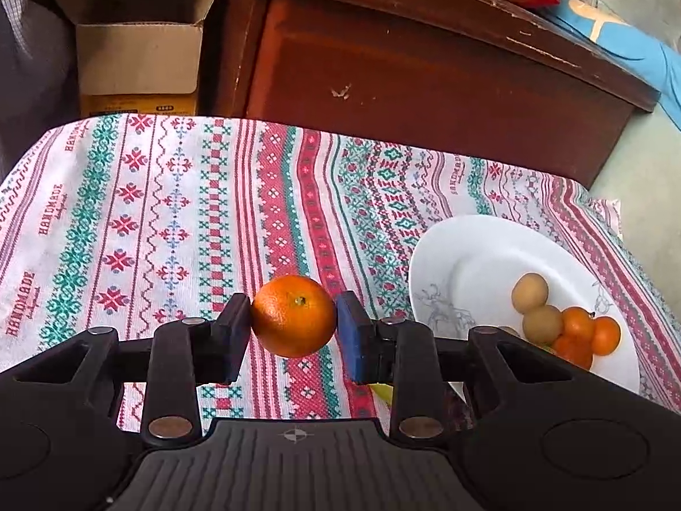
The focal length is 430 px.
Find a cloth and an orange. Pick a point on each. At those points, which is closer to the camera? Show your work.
Cloth: at (131, 224), depth ≈ 25.3 cm
Orange: at (294, 314), depth ≈ 14.2 cm
Depths: 14.2 < 25.3
Closer to the camera: orange
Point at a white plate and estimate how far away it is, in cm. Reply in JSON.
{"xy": [469, 260], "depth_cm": 29.5}
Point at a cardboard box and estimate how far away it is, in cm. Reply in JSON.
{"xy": [141, 34], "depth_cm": 36.7}
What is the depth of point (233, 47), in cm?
31.6
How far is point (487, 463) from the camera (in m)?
0.049
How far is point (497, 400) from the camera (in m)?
0.065
